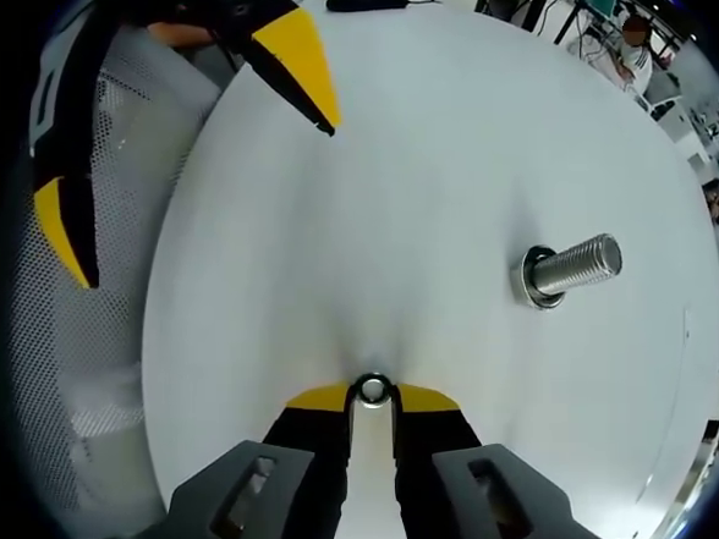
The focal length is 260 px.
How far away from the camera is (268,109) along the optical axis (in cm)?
15.8

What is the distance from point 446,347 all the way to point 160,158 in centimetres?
23.0

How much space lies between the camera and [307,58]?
0.065m

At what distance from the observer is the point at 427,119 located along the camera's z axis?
153 mm

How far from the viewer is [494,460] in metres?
0.048

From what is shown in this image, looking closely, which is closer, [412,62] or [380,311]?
[380,311]

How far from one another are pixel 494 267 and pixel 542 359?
65 mm

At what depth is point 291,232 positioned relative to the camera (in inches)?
5.36

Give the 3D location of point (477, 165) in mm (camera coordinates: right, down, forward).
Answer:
(75, -67, 144)

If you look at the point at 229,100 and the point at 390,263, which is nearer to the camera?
the point at 390,263

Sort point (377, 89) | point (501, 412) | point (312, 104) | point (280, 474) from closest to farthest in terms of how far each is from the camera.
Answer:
point (280, 474) < point (312, 104) < point (501, 412) < point (377, 89)

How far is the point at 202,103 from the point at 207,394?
0.225 metres

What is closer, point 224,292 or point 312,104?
point 312,104

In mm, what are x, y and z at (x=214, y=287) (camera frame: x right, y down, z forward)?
(-82, 10, 131)

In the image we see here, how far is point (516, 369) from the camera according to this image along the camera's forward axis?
0.386 ft

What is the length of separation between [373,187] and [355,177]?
0.012 meters

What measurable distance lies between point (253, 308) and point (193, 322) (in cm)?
4.2

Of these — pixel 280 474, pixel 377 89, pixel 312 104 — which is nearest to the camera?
pixel 280 474

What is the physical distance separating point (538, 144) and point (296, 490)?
241mm

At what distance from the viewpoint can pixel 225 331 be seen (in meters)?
0.125

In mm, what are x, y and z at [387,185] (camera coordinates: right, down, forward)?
(16, -48, 141)

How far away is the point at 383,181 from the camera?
14.2cm

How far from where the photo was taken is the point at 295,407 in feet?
0.258
